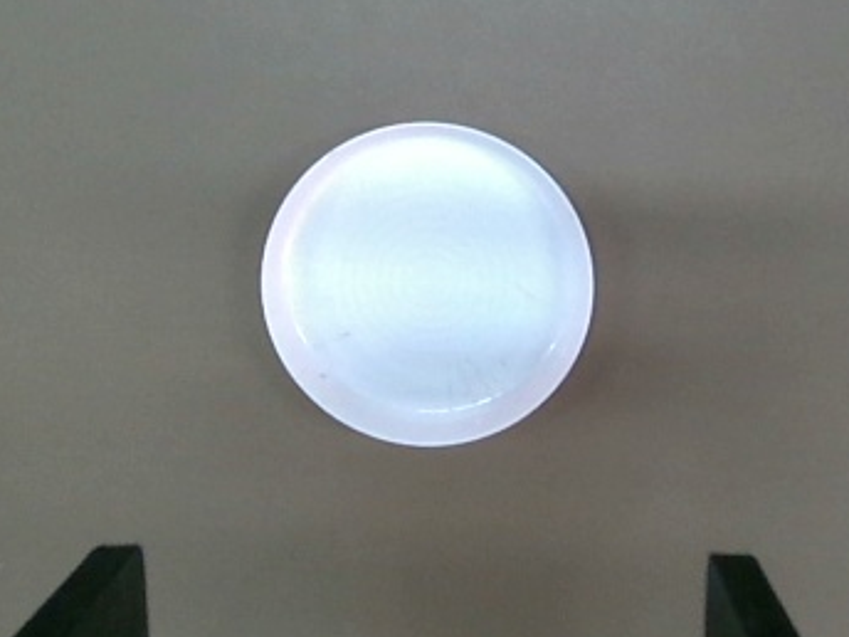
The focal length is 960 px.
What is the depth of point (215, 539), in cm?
57.6
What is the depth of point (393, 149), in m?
0.529
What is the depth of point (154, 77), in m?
0.535
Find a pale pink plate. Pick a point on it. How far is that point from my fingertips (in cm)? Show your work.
Where the fingertips would meet: pixel (434, 576), depth ≈ 16.4 cm
Pale pink plate: pixel (430, 280), depth ≈ 54.2 cm
Forward = object depth − fingertip depth = 54.2 − 16.4 = 37.8 cm
Right of the fingertips ≈ -2.7 cm
Down from the fingertips ≈ -3.0 cm
Straight-line distance = √(forward² + right² + down²) = √(37.8² + (-2.7)² + (-3.0)²) = 38.0 cm
